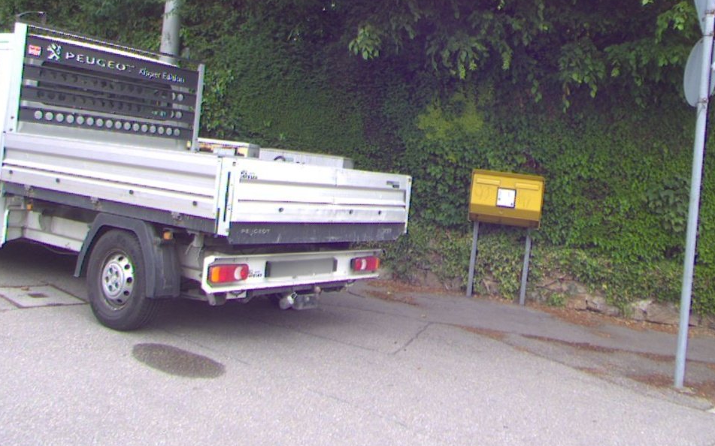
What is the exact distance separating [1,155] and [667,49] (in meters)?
6.35

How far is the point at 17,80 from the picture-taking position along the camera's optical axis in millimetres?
6617

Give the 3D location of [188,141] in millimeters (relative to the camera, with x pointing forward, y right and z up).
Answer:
(8154, -1793, 851)

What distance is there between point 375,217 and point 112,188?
201cm

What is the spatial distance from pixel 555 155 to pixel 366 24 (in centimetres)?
269

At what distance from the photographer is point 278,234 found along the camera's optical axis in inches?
209

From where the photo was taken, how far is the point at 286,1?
876cm

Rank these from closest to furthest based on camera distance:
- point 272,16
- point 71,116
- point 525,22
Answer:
point 71,116, point 525,22, point 272,16

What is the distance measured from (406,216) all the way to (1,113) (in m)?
3.62

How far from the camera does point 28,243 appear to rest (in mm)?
7254

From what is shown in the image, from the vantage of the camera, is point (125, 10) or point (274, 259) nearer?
point (274, 259)

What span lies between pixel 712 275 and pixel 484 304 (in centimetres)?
276

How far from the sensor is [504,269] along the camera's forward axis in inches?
354

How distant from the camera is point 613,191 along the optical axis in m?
8.60

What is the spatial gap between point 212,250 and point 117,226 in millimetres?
740

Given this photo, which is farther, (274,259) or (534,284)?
(534,284)

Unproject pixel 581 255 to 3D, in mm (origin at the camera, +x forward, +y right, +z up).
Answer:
(8784, 2710, -383)

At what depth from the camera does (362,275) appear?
21.3 ft

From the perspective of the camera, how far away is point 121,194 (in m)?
5.61

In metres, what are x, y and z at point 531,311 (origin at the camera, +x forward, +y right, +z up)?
(8.64, 2.05, -1.00)

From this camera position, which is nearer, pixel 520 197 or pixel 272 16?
pixel 520 197

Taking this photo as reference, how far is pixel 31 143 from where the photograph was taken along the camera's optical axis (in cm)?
635

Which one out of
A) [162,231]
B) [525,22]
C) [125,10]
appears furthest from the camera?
[125,10]
